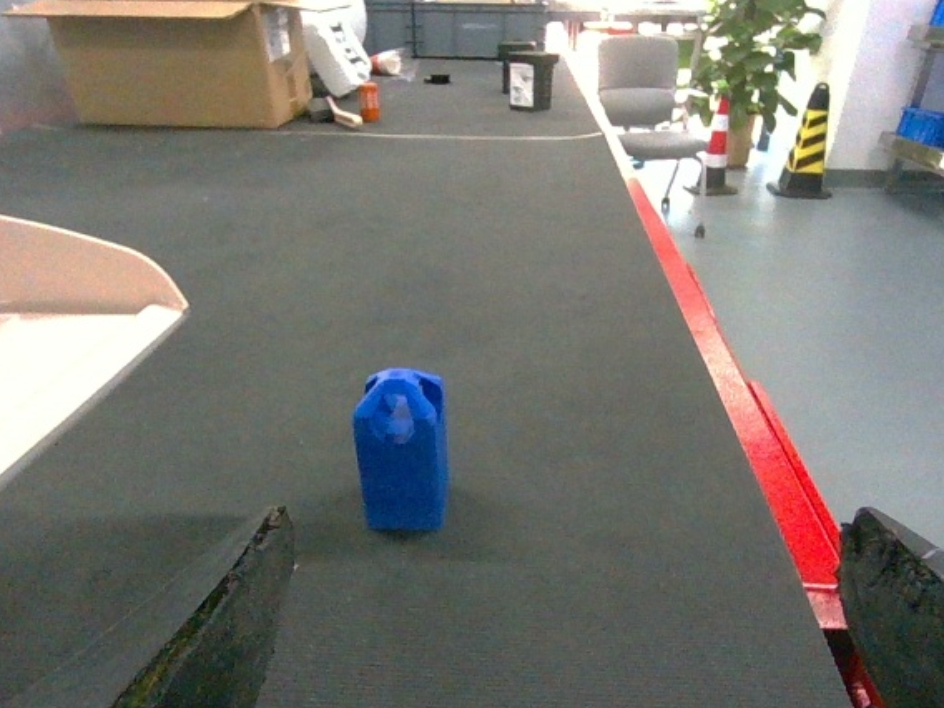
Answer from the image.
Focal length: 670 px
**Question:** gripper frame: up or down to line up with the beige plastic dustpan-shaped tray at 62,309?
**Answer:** down

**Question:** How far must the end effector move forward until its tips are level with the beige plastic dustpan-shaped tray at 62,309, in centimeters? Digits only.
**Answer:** 24.1

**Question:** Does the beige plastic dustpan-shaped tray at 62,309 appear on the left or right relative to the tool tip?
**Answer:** left

